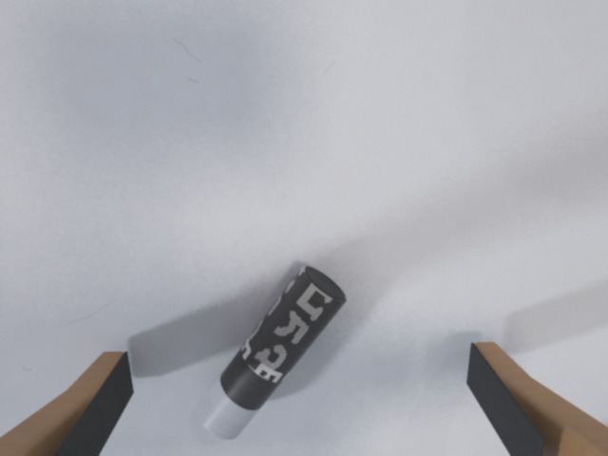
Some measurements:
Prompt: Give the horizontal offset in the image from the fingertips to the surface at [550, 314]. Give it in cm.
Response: 7.3 cm to the right

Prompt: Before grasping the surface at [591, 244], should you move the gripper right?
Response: yes

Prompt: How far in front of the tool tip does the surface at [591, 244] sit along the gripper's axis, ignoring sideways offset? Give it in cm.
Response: 0.8 cm

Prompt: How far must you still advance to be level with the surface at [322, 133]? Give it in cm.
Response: 0.6 cm

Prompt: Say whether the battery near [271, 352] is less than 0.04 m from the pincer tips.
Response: yes

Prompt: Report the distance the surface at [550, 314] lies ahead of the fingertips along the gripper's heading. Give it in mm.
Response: 7 mm

